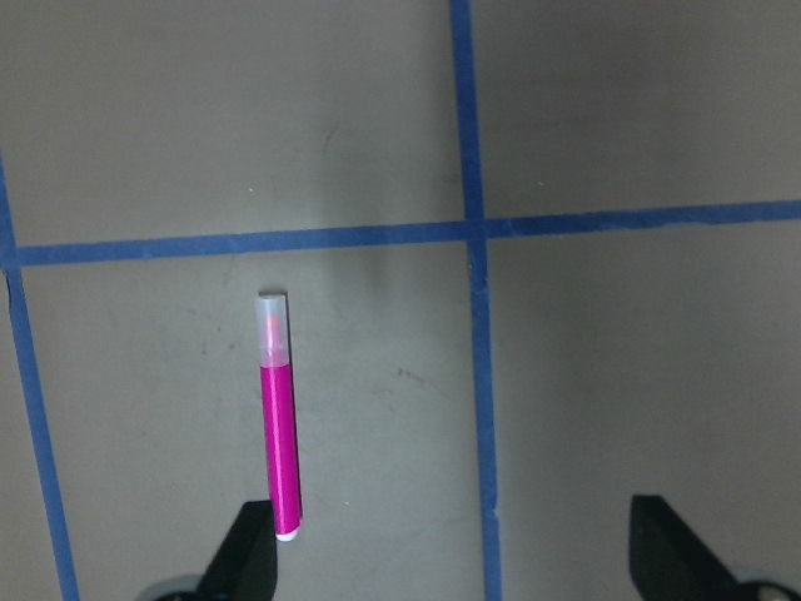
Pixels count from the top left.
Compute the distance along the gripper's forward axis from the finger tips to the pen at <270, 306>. Close to 14.5 centimeters.
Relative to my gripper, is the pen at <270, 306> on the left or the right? Left, I think.
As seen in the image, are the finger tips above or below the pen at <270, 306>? In the image, the finger tips are below the pen at <270, 306>.
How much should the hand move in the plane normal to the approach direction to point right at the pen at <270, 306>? Go 8.2 centimeters left and 4.0 centimeters up.
